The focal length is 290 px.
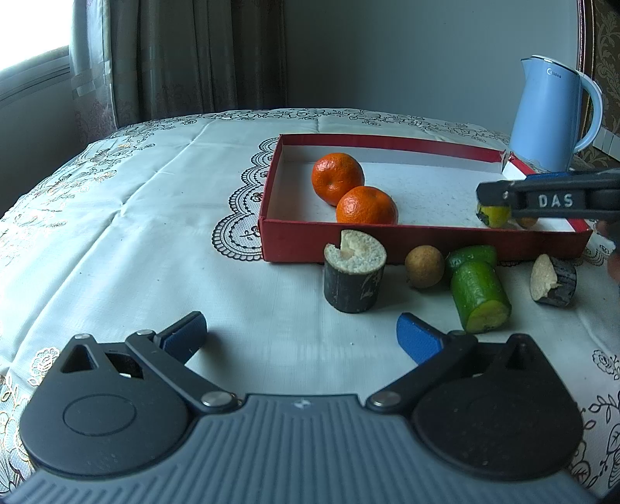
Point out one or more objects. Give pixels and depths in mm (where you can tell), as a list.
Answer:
- red box (388, 239): 173 mm
- white patterned cloth (136, 233): 219 mm
- brown round fruit (424, 266): 163 mm
- blue kettle (550, 113)

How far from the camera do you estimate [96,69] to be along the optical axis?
48.4cm

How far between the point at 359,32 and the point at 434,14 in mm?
329

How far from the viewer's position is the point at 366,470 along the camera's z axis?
40 millimetres

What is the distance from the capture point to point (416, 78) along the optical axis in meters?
0.95

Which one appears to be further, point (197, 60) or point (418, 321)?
point (197, 60)

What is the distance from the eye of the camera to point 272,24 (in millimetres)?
978

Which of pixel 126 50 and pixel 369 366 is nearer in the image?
pixel 369 366

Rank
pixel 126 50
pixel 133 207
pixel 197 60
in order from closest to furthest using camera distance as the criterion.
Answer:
pixel 133 207 < pixel 126 50 < pixel 197 60

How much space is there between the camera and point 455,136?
475 mm

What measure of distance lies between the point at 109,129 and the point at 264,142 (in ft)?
1.64

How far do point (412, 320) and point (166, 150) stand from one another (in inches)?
16.11

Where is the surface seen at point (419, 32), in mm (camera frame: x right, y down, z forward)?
(453, -836, 833)

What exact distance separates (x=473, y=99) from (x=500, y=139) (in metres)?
0.57

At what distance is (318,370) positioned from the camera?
13.1 centimetres

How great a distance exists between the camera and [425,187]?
0.28m

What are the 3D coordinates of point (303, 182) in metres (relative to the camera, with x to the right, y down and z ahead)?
(0.000, -0.064, 0.284)

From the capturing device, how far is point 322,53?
1.03m
